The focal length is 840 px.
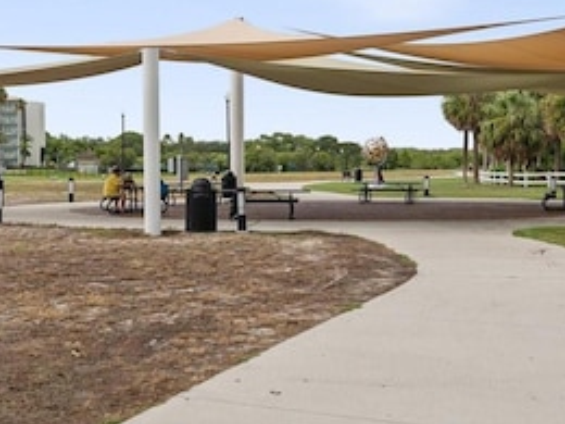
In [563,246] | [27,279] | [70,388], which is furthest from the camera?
[563,246]

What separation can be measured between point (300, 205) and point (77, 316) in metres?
17.4

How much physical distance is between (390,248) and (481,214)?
8.63 m

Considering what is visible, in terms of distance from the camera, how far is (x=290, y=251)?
12.4m

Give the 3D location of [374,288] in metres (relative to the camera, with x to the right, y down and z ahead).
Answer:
(0.98, 0.80, 8.82)

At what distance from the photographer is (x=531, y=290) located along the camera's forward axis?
8384 mm

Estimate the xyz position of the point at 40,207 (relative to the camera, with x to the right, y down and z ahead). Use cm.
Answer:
(-715, -14, 2486)

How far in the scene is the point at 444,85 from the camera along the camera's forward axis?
23394mm

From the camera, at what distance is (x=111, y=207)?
22.8 m

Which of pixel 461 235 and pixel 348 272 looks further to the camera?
pixel 461 235

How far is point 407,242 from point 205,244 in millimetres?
3239

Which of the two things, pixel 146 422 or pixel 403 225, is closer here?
pixel 146 422

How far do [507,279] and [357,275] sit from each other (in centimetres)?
172

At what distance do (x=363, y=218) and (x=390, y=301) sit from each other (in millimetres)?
11333

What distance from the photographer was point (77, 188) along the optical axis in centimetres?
4307

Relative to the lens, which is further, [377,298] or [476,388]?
[377,298]

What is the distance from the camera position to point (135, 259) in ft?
38.7

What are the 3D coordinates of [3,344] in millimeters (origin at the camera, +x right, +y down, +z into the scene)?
(-2113, 1000, 6415)

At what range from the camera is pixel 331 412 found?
445 cm

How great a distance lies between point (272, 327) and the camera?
22.7ft

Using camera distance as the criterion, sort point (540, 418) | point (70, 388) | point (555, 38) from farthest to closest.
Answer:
point (555, 38) → point (70, 388) → point (540, 418)

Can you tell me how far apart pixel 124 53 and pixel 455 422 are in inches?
545

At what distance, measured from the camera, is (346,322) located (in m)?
6.81
